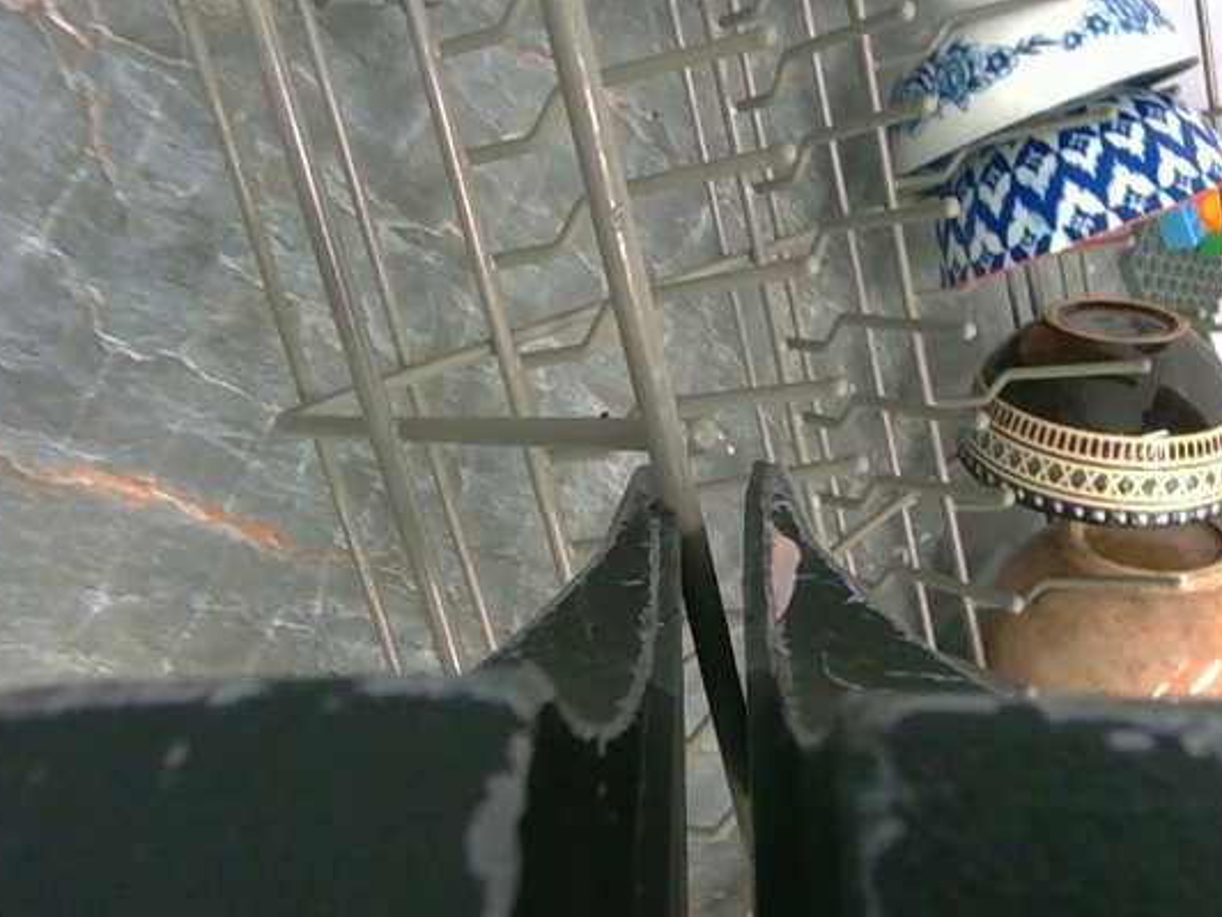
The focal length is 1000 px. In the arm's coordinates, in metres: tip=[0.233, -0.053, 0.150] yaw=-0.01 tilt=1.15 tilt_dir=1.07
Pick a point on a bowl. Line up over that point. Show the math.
Bowl: pixel (1115, 447)
Going straight down, the gripper lands at: (304, 463)
Gap right in the image ≈ 0.240 m
Gap up in the image ≈ -0.001 m
Image right, in the arm's axes = (cos(yaw), sin(yaw)) = (cos(-0.01), sin(-0.01)) = (1.000, -0.010)
Image up, in the arm's axes = (-sin(yaw), cos(yaw)) = (0.010, 1.000)
Move = gap right × image right + gap up × image up = 0.240 × (1.000, -0.010) + (-0.001) × (0.010, 1.000) = (0.240, -0.003) m
Goal = tip + move = (0.233, -0.053) + (0.240, -0.003) = (0.473, -0.056) m
Length of the move = √(0.240² + (-0.003)²) = 0.240 m
Already lined up (within 0.02 m)? 0.240 ≥ 0.02, so no
